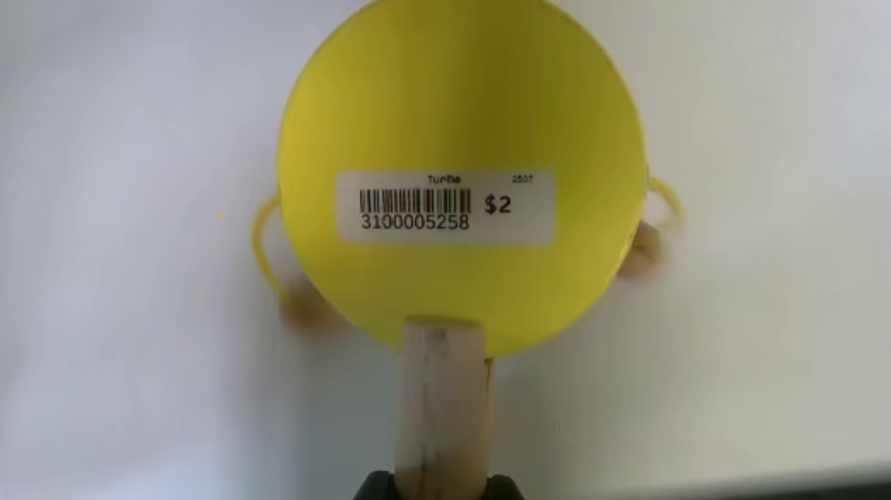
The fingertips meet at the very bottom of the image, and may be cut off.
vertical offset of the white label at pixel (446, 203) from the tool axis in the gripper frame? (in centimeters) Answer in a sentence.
The up/down move of the end effector in its own frame that lines it up with the white label at pixel (446, 203) is 4.9 centimeters up.
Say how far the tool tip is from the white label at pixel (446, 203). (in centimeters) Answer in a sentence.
The white label at pixel (446, 203) lies roughly 4.9 centimeters from the fingertips.
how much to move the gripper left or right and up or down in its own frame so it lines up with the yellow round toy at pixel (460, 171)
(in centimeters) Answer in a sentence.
The sideways and vertical offset from the gripper's axis to the yellow round toy at pixel (460, 171) is 0.3 centimeters right and 5.3 centimeters up.
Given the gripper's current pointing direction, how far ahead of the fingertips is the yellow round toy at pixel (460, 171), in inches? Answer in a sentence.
The approach-axis offset between the TCP and the yellow round toy at pixel (460, 171) is 0.3 inches.
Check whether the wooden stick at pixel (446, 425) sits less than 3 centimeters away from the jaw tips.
Yep
